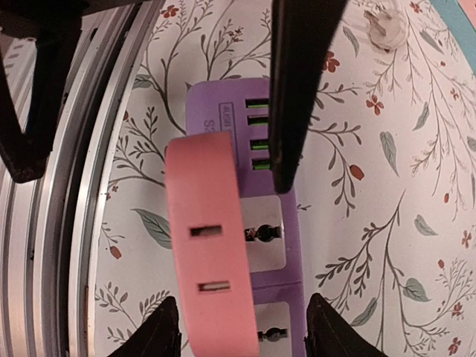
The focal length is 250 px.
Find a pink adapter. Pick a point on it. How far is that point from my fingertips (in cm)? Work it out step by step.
Where the fingertips would meet: pixel (242, 307), depth ≈ 9.3 cm
Pink adapter: pixel (209, 243), depth ≈ 5.3 cm
Forward = object depth - fingertip depth = 5.3 - 9.3 = -4.0 cm
Right of the fingertips ≈ -0.8 cm
Down from the fingertips ≈ -3.8 cm
Straight-line distance = √(forward² + right² + down²) = √((-4.0)² + (-0.8)² + (-3.8)²) = 5.6 cm
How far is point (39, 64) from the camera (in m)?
0.078
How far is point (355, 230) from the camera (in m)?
0.142
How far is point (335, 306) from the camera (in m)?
0.133
